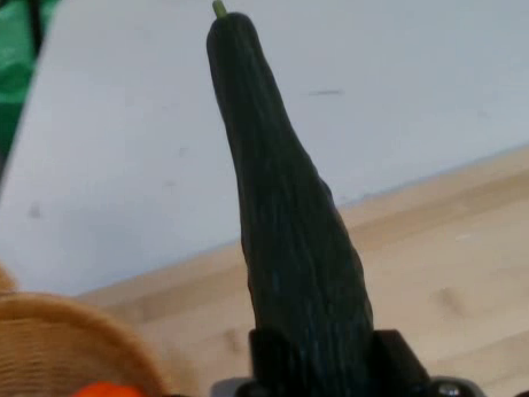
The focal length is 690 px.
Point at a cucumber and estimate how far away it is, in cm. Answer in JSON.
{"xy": [304, 266], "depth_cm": 17.5}
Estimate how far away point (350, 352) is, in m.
0.16
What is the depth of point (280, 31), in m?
0.69
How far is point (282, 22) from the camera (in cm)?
69.5
